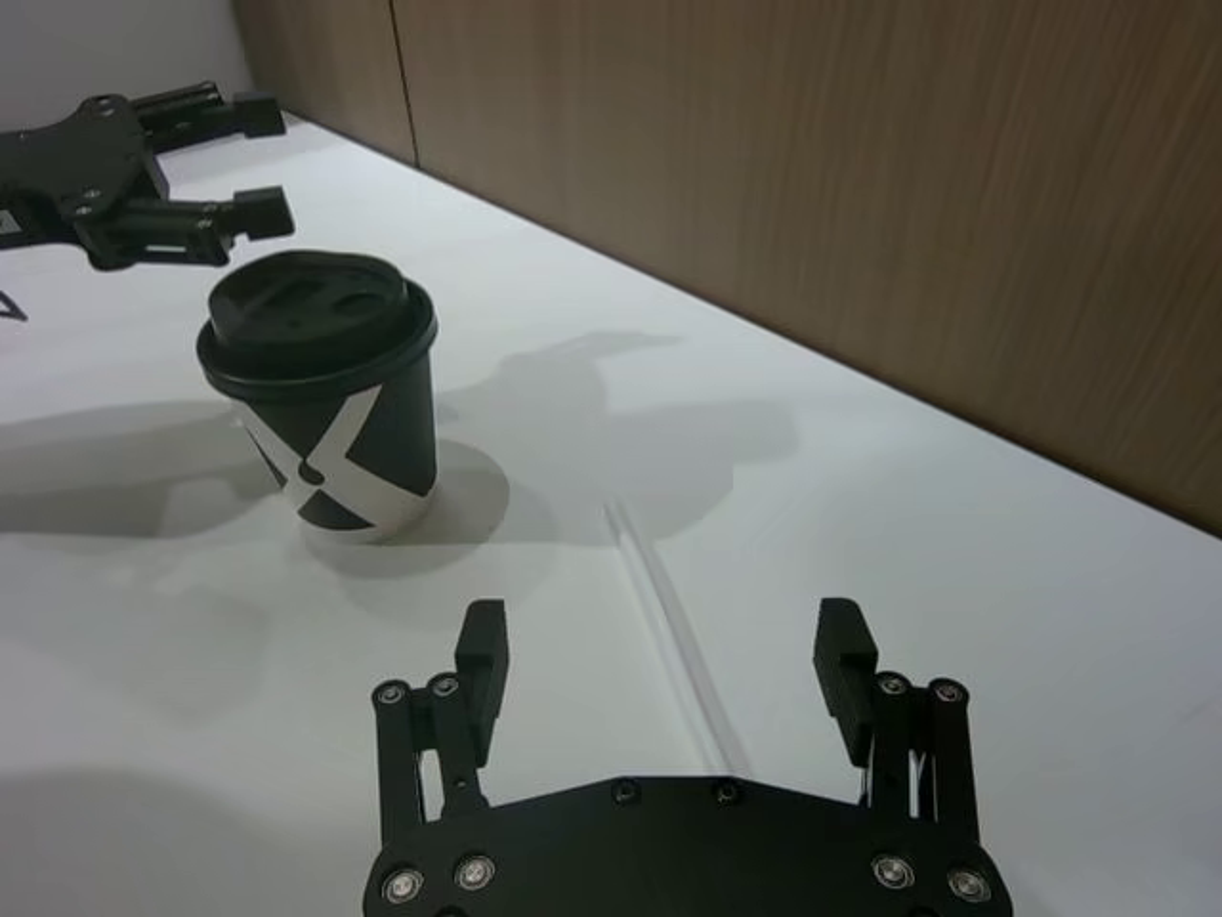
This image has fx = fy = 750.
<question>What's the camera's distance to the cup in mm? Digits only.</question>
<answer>261</answer>
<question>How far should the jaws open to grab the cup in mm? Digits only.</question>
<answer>74</answer>
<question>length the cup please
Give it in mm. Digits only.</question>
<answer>117</answer>
